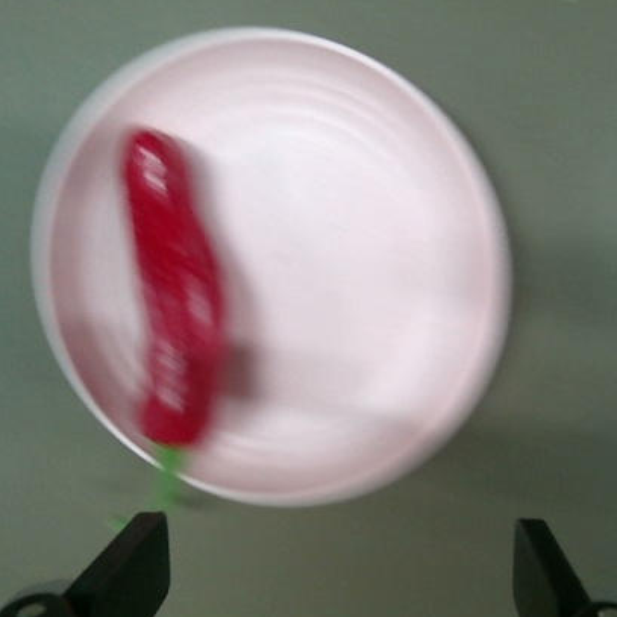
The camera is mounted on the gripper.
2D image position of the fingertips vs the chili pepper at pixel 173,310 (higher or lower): lower
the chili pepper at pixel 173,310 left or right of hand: left
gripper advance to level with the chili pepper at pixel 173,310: 9.0 cm
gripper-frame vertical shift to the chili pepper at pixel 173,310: up by 6.3 cm
